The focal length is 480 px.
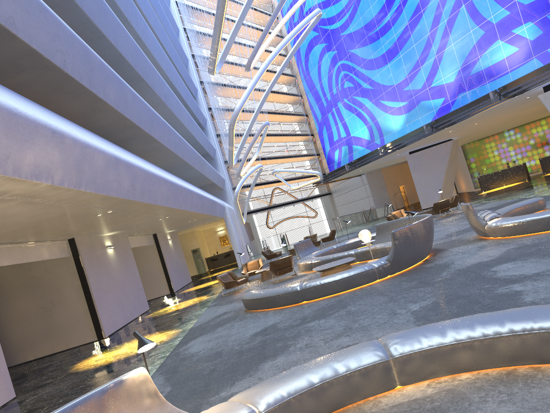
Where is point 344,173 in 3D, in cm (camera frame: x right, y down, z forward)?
(545, -382, 3729)

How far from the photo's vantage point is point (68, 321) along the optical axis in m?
15.5

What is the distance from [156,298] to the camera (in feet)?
85.3

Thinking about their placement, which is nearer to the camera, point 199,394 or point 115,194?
point 199,394

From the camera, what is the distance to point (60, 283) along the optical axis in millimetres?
15514

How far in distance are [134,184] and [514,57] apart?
59.4 feet

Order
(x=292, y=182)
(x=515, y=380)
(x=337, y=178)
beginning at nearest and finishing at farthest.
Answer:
(x=515, y=380), (x=337, y=178), (x=292, y=182)

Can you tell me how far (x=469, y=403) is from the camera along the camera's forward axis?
153 inches

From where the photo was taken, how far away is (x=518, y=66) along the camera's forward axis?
2099cm

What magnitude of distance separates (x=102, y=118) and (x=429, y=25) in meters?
18.5

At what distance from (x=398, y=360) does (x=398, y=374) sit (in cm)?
14

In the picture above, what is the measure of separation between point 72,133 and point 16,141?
179cm

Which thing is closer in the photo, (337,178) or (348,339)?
(348,339)

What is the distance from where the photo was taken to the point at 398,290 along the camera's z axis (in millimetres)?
9109

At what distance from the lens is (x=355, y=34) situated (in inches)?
1257

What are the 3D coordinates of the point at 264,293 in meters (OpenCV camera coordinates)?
(-0.25, 1.68, 11.36)

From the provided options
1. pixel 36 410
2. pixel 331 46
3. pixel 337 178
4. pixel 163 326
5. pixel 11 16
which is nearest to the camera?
pixel 11 16

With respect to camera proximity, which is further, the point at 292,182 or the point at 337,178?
the point at 292,182

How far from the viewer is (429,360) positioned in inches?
175

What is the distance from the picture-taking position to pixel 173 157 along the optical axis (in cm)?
2416

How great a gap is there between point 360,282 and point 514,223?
3.81 m

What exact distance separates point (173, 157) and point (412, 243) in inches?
637

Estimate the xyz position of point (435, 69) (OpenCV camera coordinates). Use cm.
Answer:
(871, -831, 2578)
